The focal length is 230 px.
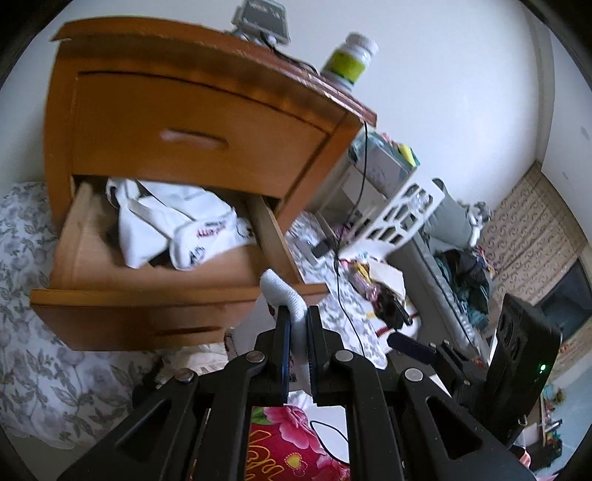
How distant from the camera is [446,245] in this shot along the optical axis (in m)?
1.375

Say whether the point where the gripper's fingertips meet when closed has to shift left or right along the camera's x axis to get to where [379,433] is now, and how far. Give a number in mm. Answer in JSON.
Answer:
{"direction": "right", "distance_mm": 23}

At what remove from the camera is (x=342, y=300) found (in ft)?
2.429

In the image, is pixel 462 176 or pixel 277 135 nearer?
pixel 277 135

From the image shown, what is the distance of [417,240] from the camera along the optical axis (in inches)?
40.32

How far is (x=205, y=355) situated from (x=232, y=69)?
0.403m

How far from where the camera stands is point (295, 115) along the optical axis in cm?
28.1

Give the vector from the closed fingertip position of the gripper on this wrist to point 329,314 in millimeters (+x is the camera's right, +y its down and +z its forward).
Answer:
(103, 148, 538)

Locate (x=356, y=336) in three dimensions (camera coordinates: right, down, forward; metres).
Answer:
(0.191, 0.259, 0.660)

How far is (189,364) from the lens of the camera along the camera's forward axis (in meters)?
0.285

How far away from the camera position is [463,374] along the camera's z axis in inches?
5.47

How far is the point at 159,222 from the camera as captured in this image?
26.6 cm

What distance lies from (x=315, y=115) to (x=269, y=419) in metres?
0.447

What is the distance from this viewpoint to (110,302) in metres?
0.153

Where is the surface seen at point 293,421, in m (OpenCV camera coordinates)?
(-0.002, 0.246, 0.269)

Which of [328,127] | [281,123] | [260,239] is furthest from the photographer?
[260,239]

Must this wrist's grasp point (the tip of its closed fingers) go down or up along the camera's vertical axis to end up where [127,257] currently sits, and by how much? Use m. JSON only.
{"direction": "up", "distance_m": 0.030}

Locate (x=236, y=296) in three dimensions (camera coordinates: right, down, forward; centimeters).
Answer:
(-6.3, 4.6, 23.7)

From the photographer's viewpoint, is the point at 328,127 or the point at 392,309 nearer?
the point at 328,127

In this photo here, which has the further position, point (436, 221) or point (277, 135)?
point (436, 221)

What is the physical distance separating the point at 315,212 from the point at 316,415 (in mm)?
845

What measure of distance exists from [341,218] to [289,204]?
80.3 cm

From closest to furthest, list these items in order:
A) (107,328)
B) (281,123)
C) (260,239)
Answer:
(107,328) < (281,123) < (260,239)

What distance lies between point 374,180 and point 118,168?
2.651ft

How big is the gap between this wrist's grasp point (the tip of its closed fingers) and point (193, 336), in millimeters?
212

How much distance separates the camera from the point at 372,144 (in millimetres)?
719

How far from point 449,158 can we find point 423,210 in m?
0.552
